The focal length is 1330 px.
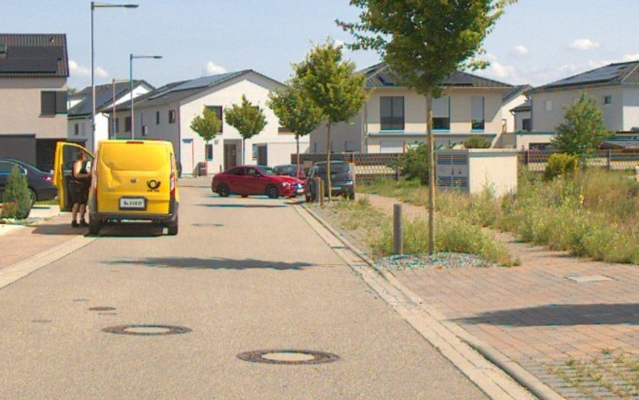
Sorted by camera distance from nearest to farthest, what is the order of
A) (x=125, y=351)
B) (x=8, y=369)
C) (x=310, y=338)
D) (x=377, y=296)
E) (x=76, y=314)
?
(x=8, y=369), (x=125, y=351), (x=310, y=338), (x=76, y=314), (x=377, y=296)

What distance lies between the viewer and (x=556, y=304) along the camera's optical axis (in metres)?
14.7

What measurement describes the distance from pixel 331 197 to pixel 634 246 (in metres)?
27.1

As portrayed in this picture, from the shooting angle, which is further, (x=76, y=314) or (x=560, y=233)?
(x=560, y=233)

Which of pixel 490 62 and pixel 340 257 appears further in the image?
pixel 340 257

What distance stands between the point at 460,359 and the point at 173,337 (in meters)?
2.74

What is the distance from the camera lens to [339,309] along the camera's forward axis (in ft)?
48.2

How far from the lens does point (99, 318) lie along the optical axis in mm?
13356

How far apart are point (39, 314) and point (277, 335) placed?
2.87 metres

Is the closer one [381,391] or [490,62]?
[381,391]

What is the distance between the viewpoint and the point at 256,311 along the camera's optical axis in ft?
47.4

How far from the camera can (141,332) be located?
12.4 m

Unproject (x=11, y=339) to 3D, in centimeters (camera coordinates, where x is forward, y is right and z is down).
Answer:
(1172, -273, 118)

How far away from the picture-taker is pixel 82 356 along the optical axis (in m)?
10.8

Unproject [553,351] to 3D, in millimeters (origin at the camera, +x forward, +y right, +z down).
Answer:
(11041, 1916, 1186)

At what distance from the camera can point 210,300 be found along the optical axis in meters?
15.4

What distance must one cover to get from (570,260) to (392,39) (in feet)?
13.7

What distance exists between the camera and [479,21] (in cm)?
2041

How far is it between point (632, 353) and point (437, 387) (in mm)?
2022

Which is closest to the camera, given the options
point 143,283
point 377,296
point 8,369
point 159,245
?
point 8,369

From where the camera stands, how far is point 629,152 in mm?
74434

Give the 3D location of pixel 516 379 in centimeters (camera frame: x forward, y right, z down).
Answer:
(994, 146, 126)

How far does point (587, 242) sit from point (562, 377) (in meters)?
11.8
